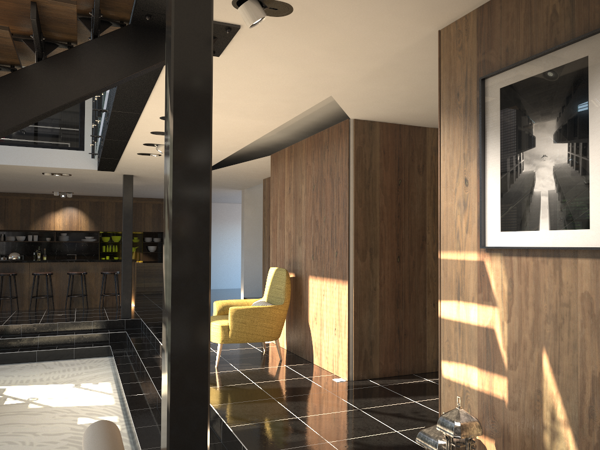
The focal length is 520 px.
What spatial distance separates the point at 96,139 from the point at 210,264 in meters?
5.56

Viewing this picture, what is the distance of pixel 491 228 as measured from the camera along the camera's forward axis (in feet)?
8.85

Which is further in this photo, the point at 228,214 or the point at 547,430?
the point at 228,214

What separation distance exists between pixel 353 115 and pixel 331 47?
5.97 feet

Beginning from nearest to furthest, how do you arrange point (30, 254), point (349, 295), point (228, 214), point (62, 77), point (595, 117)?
point (595, 117) → point (62, 77) → point (349, 295) → point (30, 254) → point (228, 214)

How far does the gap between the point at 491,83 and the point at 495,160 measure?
1.33 ft

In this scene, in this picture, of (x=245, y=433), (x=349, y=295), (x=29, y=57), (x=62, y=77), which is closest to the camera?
(x=62, y=77)

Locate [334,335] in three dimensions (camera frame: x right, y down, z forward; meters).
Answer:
(0.37, 1.11, 5.57)

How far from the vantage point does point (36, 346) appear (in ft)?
28.7

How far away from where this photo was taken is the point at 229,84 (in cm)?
423

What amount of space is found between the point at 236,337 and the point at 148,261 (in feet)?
33.3

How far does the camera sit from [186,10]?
222 centimetres

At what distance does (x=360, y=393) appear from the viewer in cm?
486

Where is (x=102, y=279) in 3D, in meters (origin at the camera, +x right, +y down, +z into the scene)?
(-4.35, 1.05, 11.43)

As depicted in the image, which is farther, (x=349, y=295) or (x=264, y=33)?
(x=349, y=295)

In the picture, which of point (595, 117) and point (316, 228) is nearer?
point (595, 117)

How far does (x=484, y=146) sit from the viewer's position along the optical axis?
275 centimetres

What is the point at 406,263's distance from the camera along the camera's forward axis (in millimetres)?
5585

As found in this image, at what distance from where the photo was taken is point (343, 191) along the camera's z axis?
5.44 metres

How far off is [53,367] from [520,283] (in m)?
7.66

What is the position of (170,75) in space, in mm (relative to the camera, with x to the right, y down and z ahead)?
(-546, -660, 2196)

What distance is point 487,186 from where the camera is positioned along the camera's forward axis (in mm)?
2728

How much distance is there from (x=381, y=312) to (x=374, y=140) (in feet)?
5.90
